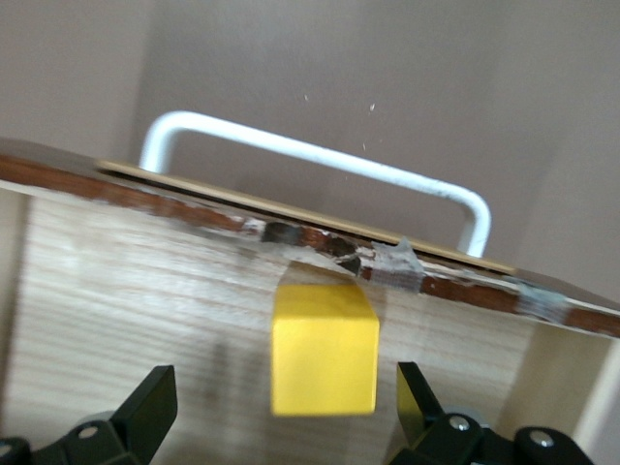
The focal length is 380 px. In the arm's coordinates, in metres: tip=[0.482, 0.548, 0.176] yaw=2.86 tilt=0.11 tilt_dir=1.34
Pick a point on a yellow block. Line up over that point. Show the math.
Yellow block: pixel (324, 349)
Going straight down, the gripper lands at: (287, 370)
Gap right in the picture ≈ 0.015 m
Gap up in the picture ≈ 0.017 m
Picture right, in the arm's axes = (cos(yaw), sin(yaw)) = (cos(2.86), sin(2.86)) = (-0.961, 0.278)
Picture up, in the arm's axes = (-sin(yaw), cos(yaw)) = (-0.278, -0.961)
Move = gap right × picture right + gap up × picture up = 0.015 × (-0.961, 0.278) + 0.017 × (-0.278, -0.961) = (-0.019, -0.012) m
New position = tip + move = (0.482, 0.548) + (-0.019, -0.012) = (0.463, 0.536) m
Length of the move = √((-0.019)² + (-0.012)²) = 0.022 m
Lined up before moving (within 0.02 m)? 0.022 ≥ 0.02, so no
